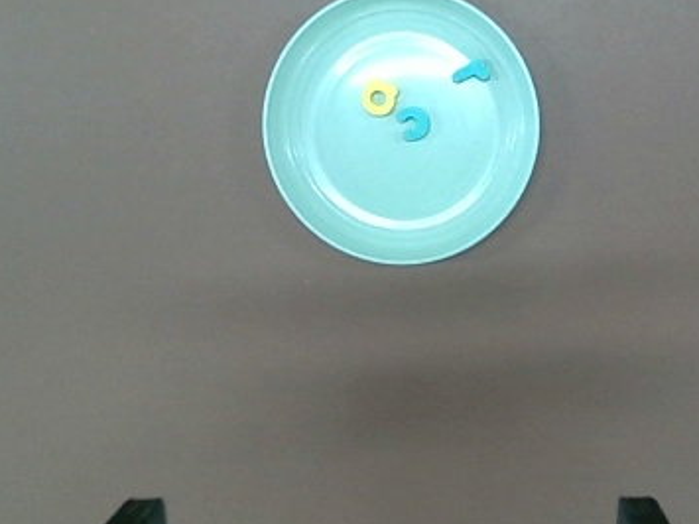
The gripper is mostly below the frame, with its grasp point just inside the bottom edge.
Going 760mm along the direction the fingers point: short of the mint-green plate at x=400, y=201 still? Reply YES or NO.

NO.

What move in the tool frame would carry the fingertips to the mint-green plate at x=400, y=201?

Left: 22mm, up: 44mm and forward: 412mm.

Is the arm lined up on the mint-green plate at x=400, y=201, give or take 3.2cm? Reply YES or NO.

NO.

